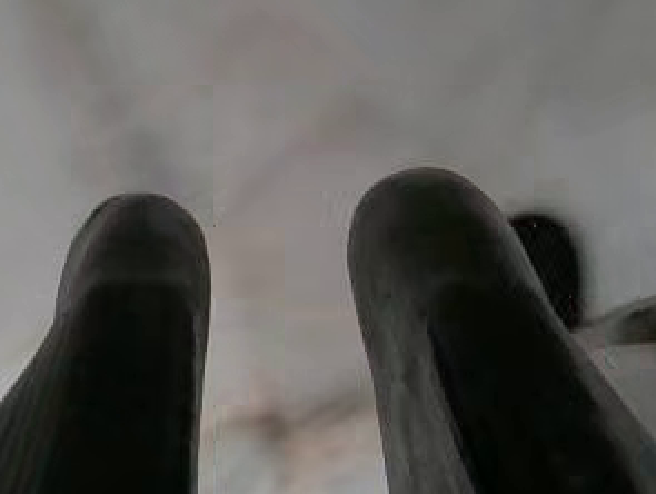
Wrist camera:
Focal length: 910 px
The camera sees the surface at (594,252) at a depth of 644 mm.
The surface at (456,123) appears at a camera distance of 635 mm.
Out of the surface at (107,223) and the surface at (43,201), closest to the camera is the surface at (107,223).
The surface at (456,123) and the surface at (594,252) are 128 mm apart.
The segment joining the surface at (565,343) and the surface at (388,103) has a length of 569 mm.
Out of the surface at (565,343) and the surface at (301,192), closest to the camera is the surface at (565,343).
